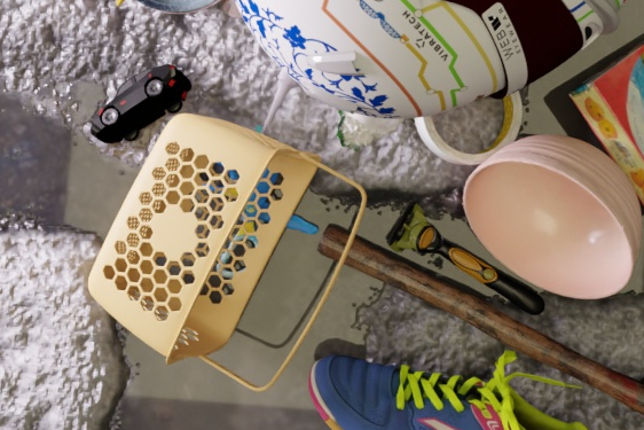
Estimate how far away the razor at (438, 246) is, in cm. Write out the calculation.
Opposite edges: (400, 213), (539, 314)
True size across the view ≈ 14.6 cm
Size in pixels = √((539 − 400)² + (314 − 213)²) = 172 px
Focal length ≈ 1050 px
Depth = focal length × true size / size in pixels = 1050 × 14.6 / 172 = 89.1 cm
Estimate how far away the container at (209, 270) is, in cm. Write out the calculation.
Opposite edges: (276, 140), (165, 362)
True size across the view ≈ 19.7 cm
Size in pixels = √((276 − 165)² + (362 − 140)²) = 248 px
Depth = focal length × true size / size in pixels = 1050 × 19.7 / 248 = 83.4 cm
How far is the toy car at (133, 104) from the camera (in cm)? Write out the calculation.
Opposite edges: (92, 136), (185, 75)
True size across the view ≈ 9.4 cm
Size in pixels = √((185 − 92)² + (136 − 75)²) = 111 px
Depth = focal length × true size / size in pixels = 1050 × 9.4 / 111 = 88.9 cm
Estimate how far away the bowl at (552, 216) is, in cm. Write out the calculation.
Opposite edges: (466, 216), (642, 216)
True size across the view ≈ 14.4 cm
Size in pixels = 642 − 466 = 176 px
Depth = focal length × true size / size in pixels = 1050 × 14.4 / 176 = 85.9 cm
